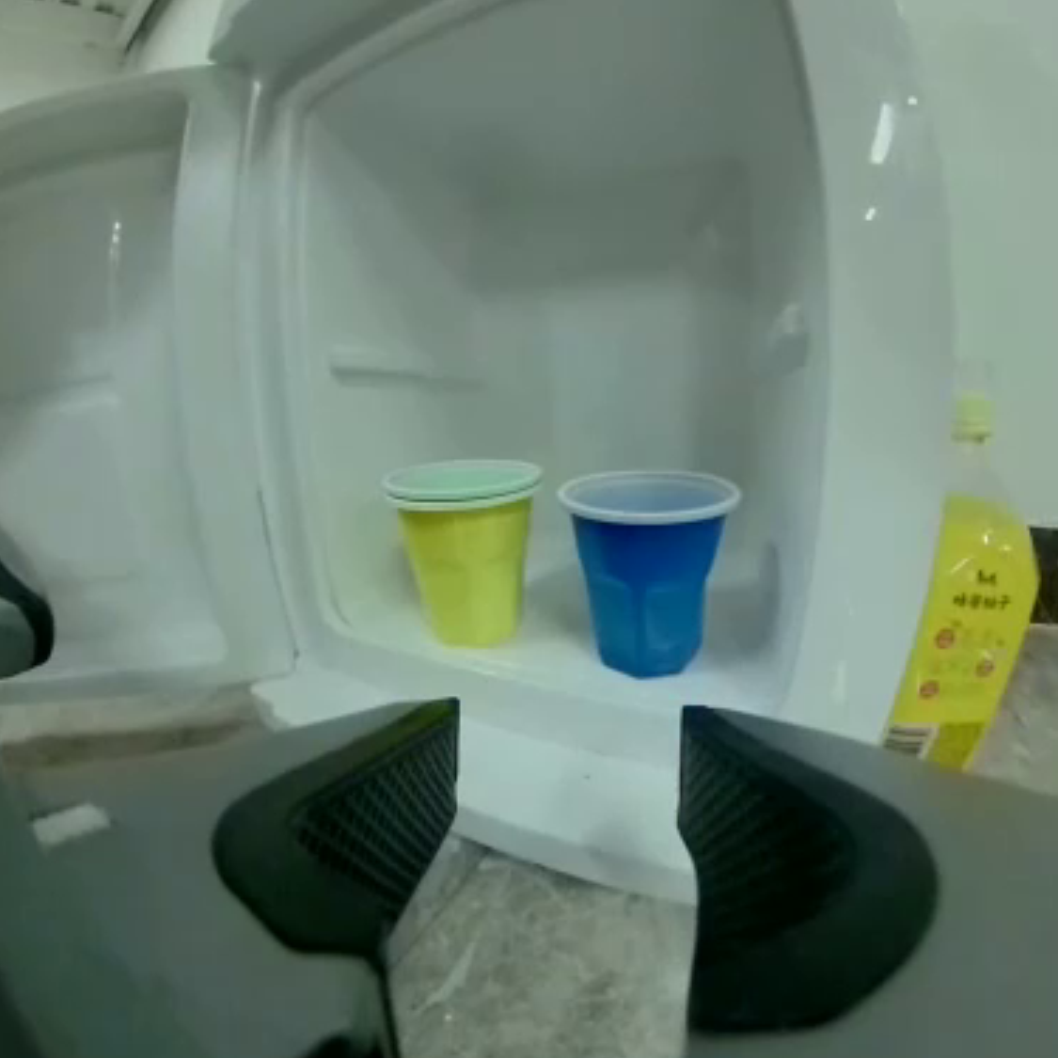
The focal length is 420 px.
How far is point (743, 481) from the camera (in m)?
0.262
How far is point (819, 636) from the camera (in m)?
0.119
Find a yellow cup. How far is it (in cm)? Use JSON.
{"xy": [466, 560], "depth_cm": 18.2}
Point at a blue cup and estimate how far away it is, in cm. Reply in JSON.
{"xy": [647, 576], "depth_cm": 15.2}
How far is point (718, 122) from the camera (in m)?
0.198
